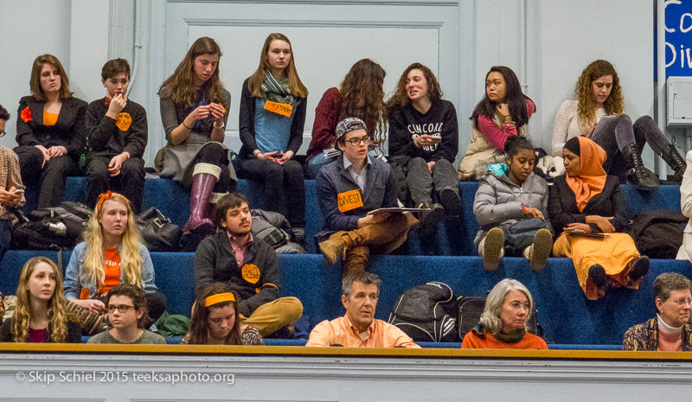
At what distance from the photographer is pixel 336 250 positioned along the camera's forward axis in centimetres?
897

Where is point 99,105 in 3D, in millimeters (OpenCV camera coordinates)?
(-1311, -510, 10648)

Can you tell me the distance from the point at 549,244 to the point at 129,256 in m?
1.93

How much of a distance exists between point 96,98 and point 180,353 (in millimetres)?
5439

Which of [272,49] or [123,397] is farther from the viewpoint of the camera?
[272,49]

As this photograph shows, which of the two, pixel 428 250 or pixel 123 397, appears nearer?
pixel 123 397

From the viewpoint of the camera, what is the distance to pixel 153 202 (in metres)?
10.5

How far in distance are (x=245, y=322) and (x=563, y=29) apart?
15.1 ft

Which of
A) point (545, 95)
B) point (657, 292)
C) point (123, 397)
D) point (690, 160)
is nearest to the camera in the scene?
point (123, 397)

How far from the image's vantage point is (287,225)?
9.91m

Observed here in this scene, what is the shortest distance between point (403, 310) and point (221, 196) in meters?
1.29

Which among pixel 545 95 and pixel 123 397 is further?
pixel 545 95

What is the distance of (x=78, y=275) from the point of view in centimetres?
862

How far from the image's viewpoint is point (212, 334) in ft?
25.0

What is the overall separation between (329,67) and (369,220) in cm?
331

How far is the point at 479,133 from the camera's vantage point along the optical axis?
1102 centimetres

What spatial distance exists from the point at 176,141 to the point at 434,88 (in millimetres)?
1508

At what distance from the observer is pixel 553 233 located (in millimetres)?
9859

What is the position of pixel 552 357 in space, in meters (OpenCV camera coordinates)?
(0.68, 0.51, 6.58)

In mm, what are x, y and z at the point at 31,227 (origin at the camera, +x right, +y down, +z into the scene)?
(-1482, 126, 9453)

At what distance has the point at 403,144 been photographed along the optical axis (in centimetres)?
1075

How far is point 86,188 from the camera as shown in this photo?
1005 cm

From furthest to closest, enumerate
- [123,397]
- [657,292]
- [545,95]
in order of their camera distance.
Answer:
[545,95]
[657,292]
[123,397]
